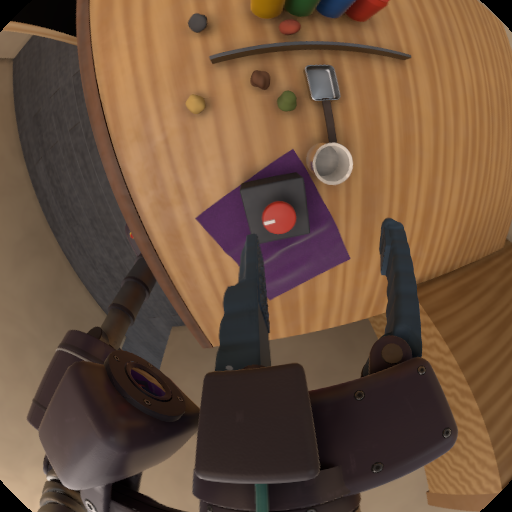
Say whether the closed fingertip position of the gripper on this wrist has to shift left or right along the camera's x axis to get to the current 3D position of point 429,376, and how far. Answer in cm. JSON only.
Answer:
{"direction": "right", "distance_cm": 6.1}

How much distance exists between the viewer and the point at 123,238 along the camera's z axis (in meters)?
1.302

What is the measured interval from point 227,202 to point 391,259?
323mm

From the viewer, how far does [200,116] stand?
299 mm

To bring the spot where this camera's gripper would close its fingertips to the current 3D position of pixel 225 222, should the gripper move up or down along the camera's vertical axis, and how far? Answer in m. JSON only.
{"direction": "up", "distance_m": 0.061}

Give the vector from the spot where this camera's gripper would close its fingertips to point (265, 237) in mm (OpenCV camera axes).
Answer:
(13, -26, 172)

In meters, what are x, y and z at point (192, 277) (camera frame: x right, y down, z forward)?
(-0.158, 0.054, 0.493)

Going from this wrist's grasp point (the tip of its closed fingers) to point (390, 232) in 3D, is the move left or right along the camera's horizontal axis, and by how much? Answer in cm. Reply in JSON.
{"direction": "right", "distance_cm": 10.9}

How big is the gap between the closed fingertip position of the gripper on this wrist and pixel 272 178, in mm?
196

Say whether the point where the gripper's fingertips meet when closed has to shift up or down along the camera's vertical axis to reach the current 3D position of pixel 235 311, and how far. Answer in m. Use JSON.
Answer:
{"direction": "down", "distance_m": 0.040}

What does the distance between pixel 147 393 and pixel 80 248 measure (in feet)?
6.433

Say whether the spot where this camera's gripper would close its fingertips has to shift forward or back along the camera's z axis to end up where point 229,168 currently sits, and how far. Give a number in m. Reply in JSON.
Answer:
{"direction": "forward", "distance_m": 0.153}

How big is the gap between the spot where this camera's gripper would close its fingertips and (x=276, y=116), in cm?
26.2

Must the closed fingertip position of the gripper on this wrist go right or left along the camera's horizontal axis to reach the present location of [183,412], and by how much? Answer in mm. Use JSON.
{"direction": "left", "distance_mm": 35}

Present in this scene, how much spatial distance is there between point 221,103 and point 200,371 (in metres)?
1.647

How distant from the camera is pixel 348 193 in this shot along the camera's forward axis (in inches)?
15.14

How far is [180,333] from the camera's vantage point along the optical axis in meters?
1.757

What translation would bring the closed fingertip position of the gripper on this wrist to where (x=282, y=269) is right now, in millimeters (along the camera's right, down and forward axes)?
(58, 40, 279)

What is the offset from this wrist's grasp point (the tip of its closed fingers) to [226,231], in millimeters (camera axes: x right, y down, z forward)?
(-67, -44, 223)

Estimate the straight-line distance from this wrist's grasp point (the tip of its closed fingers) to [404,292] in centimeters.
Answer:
13.8
